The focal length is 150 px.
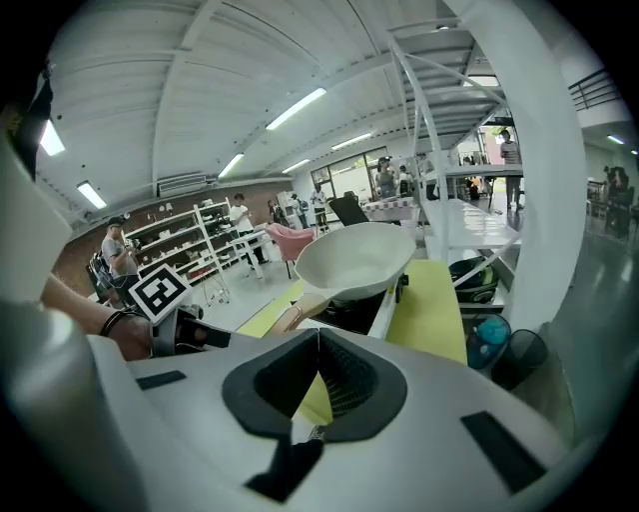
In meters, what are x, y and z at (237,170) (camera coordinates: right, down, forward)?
(-2.587, -2.702, 4.127)

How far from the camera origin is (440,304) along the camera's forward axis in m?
0.341

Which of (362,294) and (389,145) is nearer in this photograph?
(362,294)

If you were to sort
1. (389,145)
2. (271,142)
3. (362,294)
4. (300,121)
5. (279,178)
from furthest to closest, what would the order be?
(279,178)
(389,145)
(271,142)
(300,121)
(362,294)

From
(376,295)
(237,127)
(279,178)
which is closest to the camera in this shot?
(376,295)

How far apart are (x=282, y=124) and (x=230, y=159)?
1688 mm

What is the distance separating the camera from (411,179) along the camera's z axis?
361.0cm

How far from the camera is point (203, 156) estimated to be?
101.15 inches

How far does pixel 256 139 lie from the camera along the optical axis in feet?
8.459

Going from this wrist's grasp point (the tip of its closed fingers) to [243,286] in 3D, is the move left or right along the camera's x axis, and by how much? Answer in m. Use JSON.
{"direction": "left", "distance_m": 1.386}

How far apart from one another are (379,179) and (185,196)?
493.0 cm

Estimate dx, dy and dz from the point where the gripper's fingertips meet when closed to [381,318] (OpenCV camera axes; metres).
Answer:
(0.136, 0.076, 0.173)

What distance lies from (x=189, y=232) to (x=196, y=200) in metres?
0.986

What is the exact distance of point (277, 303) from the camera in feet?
1.903

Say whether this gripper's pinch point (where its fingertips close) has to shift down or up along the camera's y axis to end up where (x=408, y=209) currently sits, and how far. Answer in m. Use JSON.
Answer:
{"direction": "up", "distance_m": 0.706}

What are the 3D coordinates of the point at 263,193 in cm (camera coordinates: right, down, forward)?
(-200.5, -224.3, 511.0)

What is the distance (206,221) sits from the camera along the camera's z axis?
11.777 ft

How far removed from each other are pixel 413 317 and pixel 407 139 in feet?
18.423

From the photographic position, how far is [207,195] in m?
3.761

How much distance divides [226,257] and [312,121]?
4.200 meters

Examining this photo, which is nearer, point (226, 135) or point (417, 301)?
point (417, 301)

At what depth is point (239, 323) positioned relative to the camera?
1.641 meters

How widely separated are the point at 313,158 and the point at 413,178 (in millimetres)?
3384

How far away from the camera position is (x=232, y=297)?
2.294 m

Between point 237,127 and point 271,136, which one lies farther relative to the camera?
point 271,136

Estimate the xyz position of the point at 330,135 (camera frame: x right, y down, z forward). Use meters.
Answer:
(0.355, -3.271, 3.498)

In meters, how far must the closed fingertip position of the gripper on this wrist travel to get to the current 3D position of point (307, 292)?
0.180
